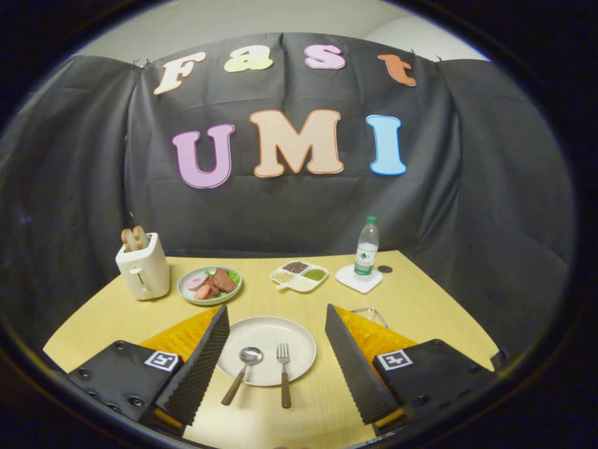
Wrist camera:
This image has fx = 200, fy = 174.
- The spot at (224, 282) — depth? [inches]
- approximately 21.8 inches
- Find the depth of the spot at (346, 97). [inches]
- approximately 28.2 inches
- i need the depth for the spot at (250, 289)
[inches]
- approximately 22.7 inches
- What is the Euclidean distance between the spot at (109, 235) and the spot at (392, 108)? [inches]
- approximately 62.5 inches
- What's the camera's distance to the spot at (109, 235)? [inches]
- approximately 28.5 inches
- Work out how far the spot at (392, 108) is from the camera's viewpoint. [inches]
- approximately 28.7 inches
